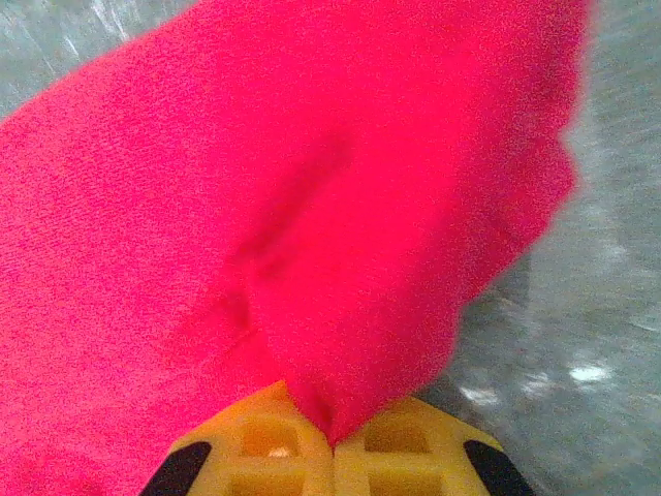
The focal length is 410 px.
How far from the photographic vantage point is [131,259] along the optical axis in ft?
0.377

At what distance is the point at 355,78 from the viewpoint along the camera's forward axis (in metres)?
0.101

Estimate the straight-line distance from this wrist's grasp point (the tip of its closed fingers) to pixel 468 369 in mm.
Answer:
40

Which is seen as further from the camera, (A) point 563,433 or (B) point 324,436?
(A) point 563,433

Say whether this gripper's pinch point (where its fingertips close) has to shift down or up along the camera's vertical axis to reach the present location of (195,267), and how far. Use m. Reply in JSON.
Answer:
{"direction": "up", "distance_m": 0.029}

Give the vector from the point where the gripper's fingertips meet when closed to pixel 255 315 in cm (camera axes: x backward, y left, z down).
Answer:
(-1.7, 2.2, -1.6)

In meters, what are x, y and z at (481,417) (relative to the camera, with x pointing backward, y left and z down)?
(-0.112, -0.041, 0.049)

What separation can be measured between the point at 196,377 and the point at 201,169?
60 millimetres

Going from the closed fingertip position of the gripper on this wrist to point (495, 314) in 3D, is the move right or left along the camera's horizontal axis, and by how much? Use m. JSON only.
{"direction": "right", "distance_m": 0.042}

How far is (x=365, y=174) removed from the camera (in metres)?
0.102

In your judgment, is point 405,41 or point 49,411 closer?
point 405,41

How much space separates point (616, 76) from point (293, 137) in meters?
0.075

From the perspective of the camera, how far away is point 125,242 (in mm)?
114

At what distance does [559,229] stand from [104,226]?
0.396 feet

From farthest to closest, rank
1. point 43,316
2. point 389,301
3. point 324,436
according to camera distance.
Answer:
point 43,316
point 389,301
point 324,436

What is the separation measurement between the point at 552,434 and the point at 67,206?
0.147 metres

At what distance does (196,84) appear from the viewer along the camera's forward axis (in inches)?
4.10

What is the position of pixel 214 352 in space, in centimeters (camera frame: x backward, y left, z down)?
(-11.7, 3.5, 3.2)

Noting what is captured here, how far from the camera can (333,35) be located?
0.099 m

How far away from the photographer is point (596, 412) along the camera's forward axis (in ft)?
0.343

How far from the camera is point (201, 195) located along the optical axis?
0.110 meters

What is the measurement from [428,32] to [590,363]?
9.2cm

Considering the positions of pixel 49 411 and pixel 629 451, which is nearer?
pixel 629 451

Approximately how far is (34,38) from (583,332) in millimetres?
175

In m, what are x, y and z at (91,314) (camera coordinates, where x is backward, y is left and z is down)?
(-0.119, 0.072, 0.021)

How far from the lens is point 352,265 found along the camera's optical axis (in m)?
0.100

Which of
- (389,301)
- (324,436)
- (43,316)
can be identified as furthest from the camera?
(43,316)
